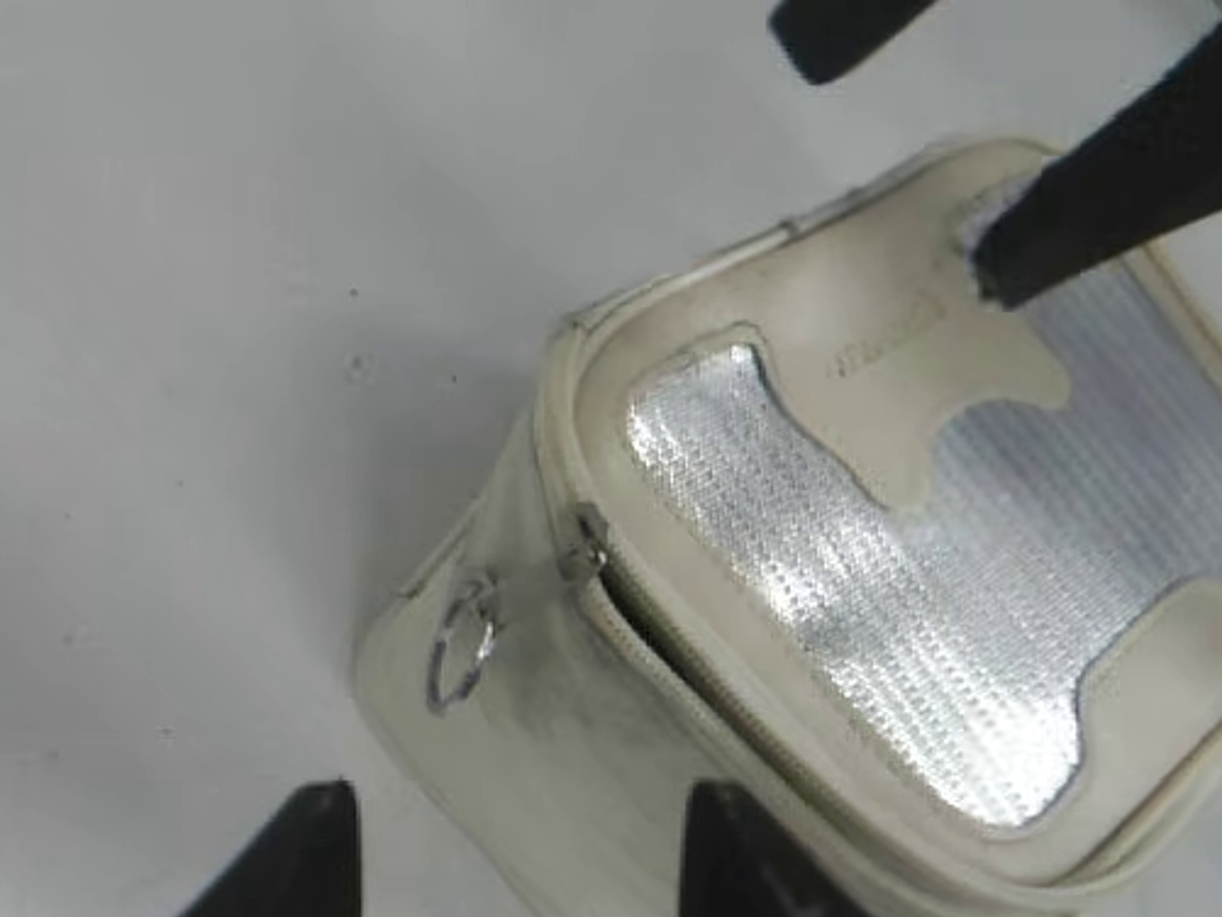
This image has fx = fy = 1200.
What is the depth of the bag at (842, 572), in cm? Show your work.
True span ≈ 15.0 cm
Edges: (544, 373), (1195, 808)
Span in pixels = √((1195 − 544)² + (808 − 373)²) = 783 px
Distance from the camera = focal length × true span / span in pixels = 1200 × 15.0 / 783 = 23.0 cm
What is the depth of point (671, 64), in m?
0.476
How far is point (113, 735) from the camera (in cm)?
29.9
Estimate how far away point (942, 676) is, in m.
0.224
